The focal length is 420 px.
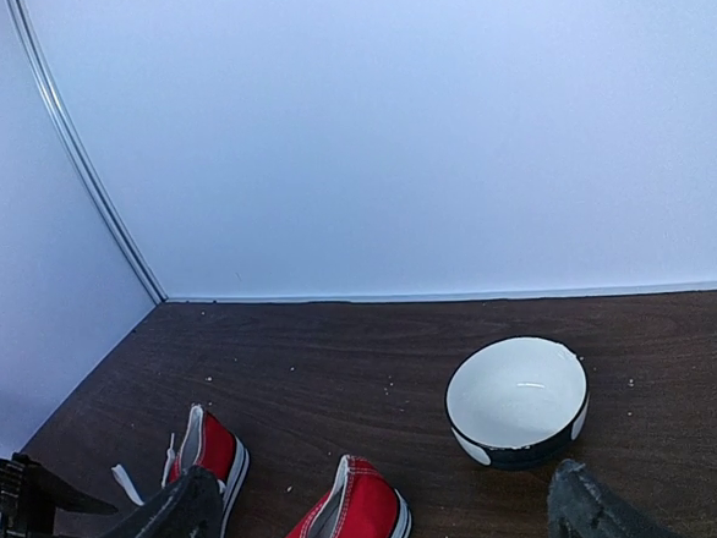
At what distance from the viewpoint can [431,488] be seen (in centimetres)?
31.0

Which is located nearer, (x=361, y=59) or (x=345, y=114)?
(x=361, y=59)

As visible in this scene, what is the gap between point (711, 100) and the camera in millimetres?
279

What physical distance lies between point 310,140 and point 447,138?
0.18 m

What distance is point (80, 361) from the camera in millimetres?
724

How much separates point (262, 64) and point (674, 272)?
56.6 cm

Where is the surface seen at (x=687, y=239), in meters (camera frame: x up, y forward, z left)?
(0.034, 0.361, -0.365)

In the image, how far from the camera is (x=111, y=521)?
0.37 metres

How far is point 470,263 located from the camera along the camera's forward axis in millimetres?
508

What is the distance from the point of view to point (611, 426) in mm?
288

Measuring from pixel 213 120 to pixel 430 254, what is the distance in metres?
0.37

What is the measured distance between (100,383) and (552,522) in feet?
2.60

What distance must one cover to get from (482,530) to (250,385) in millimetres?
346

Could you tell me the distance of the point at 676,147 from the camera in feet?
1.06

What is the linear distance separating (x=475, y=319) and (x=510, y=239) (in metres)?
0.10

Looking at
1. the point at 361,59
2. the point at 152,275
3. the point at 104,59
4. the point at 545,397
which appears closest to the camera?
the point at 545,397

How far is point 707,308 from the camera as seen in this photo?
1.088 feet

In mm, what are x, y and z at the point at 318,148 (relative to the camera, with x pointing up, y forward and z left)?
(154, 515, 51)

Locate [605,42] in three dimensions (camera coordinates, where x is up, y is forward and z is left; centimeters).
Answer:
(21.7, 30.5, -23.2)

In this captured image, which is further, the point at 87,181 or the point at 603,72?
the point at 87,181

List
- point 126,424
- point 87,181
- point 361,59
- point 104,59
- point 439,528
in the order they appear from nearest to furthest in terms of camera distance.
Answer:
point 439,528 < point 361,59 < point 126,424 < point 104,59 < point 87,181

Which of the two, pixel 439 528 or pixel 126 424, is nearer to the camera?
pixel 439 528

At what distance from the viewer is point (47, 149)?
0.69 m
